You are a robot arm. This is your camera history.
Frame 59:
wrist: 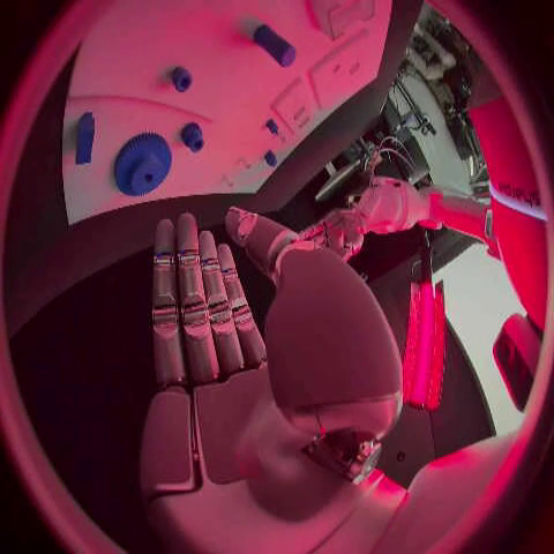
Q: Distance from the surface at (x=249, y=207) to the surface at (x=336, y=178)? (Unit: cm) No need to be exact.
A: Roughly 129 centimeters
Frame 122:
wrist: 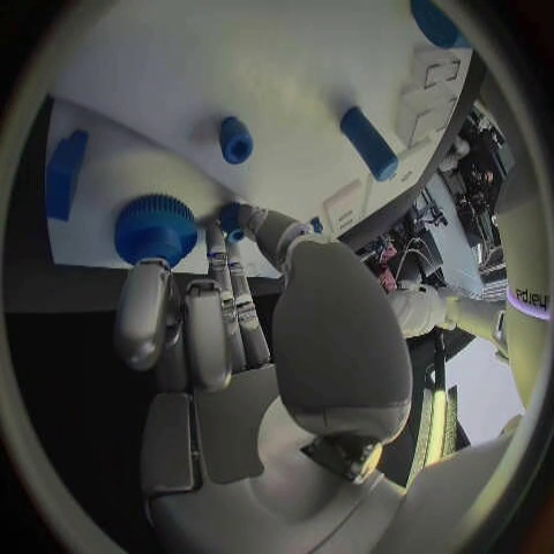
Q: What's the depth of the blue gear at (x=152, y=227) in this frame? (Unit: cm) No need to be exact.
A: Roughly 8 centimeters
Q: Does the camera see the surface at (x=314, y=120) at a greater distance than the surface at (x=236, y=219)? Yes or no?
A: No
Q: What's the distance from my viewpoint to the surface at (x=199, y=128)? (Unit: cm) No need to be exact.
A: Roughly 6 centimeters
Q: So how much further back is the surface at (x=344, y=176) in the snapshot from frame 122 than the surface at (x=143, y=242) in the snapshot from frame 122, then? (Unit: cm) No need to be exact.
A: Roughly 6 centimeters
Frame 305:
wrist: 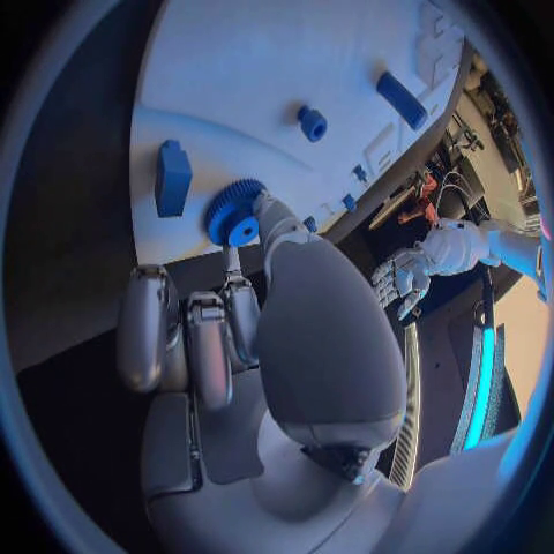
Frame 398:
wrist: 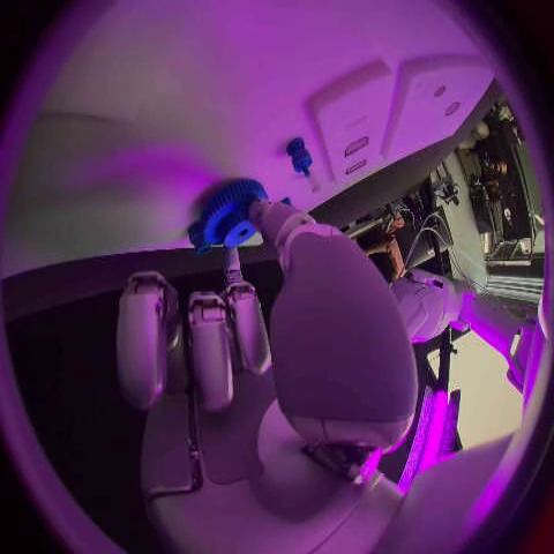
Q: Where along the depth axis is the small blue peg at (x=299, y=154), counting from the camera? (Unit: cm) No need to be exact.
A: Roughly 9 centimeters
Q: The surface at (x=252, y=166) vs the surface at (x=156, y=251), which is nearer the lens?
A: The surface at (x=252, y=166)
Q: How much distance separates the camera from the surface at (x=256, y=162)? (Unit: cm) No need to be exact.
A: Roughly 10 centimeters
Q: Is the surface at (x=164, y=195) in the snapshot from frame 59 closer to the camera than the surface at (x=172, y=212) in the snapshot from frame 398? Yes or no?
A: No
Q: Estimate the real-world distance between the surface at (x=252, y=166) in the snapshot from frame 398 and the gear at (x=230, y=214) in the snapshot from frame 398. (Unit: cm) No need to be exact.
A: Roughly 4 centimeters
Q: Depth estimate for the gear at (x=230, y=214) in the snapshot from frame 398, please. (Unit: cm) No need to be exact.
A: Roughly 12 centimeters
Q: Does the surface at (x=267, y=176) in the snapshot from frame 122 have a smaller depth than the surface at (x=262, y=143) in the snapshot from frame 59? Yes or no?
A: Yes
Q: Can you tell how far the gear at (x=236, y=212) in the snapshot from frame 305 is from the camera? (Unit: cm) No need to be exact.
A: Roughly 11 centimeters
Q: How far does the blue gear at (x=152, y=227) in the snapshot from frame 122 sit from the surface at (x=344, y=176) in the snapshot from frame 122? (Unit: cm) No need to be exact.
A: Roughly 18 centimeters
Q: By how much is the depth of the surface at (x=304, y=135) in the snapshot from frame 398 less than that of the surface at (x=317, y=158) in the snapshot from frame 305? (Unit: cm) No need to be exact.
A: 4 centimeters
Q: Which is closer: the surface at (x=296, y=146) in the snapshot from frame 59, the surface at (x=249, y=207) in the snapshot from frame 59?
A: The surface at (x=296, y=146) in the snapshot from frame 59
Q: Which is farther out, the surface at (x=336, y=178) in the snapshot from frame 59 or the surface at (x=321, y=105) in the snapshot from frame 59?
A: The surface at (x=336, y=178) in the snapshot from frame 59
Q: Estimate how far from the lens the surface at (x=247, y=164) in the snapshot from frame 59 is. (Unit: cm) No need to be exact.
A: Roughly 27 centimeters
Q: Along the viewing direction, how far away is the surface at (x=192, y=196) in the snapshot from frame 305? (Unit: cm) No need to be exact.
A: Roughly 9 centimeters
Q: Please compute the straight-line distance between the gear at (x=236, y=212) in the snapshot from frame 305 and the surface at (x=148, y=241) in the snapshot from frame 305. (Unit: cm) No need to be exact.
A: Roughly 7 centimeters
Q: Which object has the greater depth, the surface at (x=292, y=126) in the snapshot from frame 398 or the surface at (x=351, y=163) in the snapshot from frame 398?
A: The surface at (x=351, y=163) in the snapshot from frame 398
